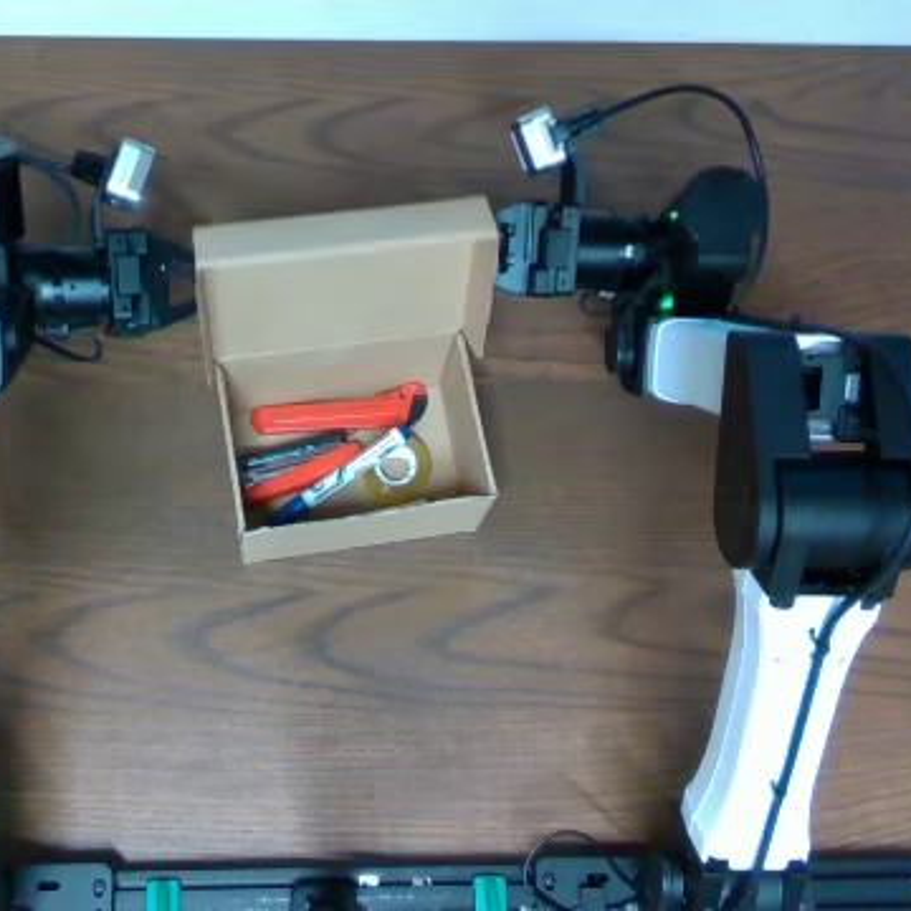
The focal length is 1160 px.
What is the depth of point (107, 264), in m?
0.777
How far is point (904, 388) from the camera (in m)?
0.592
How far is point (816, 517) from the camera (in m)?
0.575
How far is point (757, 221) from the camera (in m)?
0.744
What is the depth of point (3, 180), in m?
0.748
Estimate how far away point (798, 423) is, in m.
0.586
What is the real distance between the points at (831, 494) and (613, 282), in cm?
29.3
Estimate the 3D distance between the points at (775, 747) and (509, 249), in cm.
38.4
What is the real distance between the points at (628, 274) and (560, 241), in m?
0.054
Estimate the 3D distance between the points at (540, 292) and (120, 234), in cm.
29.0
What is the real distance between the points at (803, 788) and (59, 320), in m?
0.552
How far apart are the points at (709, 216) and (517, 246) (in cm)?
13.7
